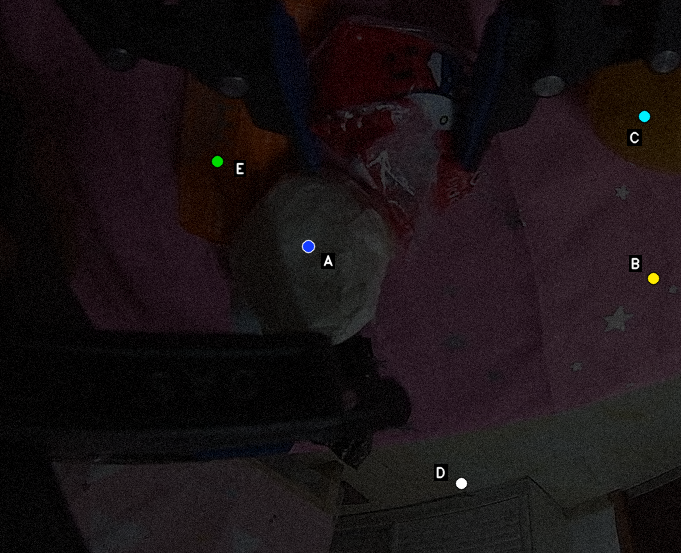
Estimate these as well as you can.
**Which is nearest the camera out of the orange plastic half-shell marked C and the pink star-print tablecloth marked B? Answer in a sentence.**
The orange plastic half-shell is closer.

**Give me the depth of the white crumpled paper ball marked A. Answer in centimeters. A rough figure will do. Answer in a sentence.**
The camera is 11 centimeters from the white crumpled paper ball marked A.

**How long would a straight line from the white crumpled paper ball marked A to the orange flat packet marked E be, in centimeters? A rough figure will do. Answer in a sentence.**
It's about 4 centimeters.

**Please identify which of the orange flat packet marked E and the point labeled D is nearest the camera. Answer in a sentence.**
The orange flat packet marked E is closer to the camera.

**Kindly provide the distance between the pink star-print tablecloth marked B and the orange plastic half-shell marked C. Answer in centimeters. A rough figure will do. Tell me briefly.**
Just about 9 centimeters.

